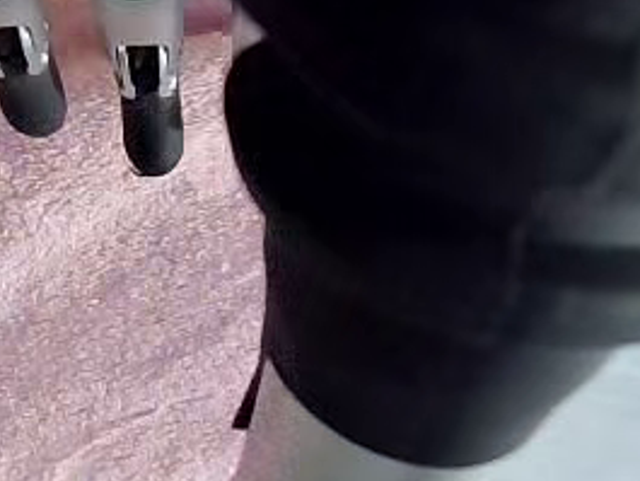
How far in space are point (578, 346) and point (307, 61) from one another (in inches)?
1.24

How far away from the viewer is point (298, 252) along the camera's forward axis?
6.3cm

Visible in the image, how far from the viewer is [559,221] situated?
0.185 ft

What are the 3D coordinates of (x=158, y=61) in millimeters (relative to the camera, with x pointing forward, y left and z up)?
(160, 36, 40)

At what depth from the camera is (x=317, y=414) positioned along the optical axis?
7.1 cm

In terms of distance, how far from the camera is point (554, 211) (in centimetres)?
5.6

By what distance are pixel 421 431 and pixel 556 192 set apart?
0.025 m

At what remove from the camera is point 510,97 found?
0.053 m

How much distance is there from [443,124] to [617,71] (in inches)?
0.45

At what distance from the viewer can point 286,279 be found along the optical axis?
0.218 feet

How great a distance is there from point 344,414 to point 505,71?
0.114 ft

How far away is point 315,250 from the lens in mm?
61

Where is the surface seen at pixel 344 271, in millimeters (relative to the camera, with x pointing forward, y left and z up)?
(60, -2, -3)

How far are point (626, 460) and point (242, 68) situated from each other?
0.371 meters

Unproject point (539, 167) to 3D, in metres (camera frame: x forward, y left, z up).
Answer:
(0.054, -0.016, 0.005)

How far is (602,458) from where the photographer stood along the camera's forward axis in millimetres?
372

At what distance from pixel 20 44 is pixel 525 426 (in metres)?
0.129

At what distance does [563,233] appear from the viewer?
57 mm
